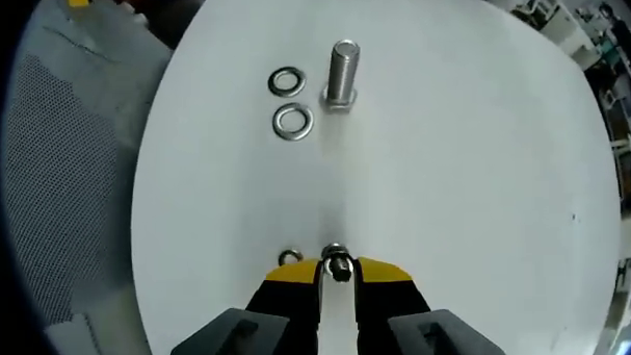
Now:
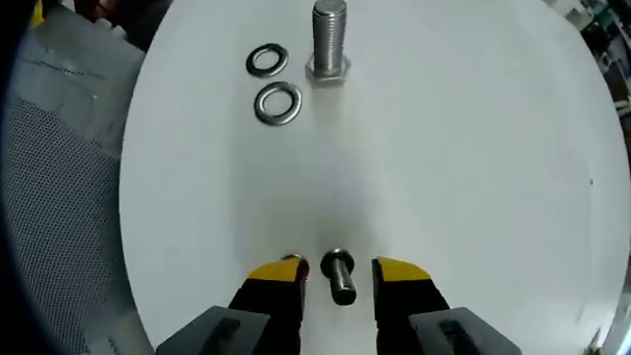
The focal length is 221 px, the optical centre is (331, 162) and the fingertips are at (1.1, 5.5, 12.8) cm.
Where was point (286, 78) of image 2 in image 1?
[302, 100]
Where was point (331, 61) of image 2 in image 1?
[342, 93]
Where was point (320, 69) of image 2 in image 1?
[332, 98]
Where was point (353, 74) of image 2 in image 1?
[360, 104]
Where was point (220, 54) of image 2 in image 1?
[243, 69]
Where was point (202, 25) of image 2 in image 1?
[228, 37]
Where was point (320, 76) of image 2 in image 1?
[331, 104]
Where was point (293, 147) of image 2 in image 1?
[302, 161]
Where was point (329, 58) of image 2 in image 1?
[340, 90]
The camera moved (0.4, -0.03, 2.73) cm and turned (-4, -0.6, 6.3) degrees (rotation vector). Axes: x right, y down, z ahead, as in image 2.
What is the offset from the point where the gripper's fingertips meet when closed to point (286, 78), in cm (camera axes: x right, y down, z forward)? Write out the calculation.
In image 1: (302, 100)
Lens distortion: too large to triangulate
Depth ≈ 16.1 cm
Right of the camera ≈ -3.5 cm
Down from the camera ≈ -6.5 cm
Offset = (right, down, depth) - fingertips = (-3.5, -6.5, 16.1) - (1.1, 5.5, 12.8) = (-4.6, -12.0, 3.3) cm
If I closed now, would that point be between the fingertips? no
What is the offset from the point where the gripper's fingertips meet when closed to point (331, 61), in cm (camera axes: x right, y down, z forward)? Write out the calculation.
In image 1: (342, 93)
Lens distortion: too large to triangulate
Depth ≈ 13.8 cm
Right of the camera ≈ -0.1 cm
Down from the camera ≈ -6.8 cm
Offset = (right, down, depth) - fingertips = (-0.1, -6.8, 13.8) - (1.1, 5.5, 12.8) = (-1.2, -12.3, 1.0) cm
If I closed now, would that point be between the fingertips? no
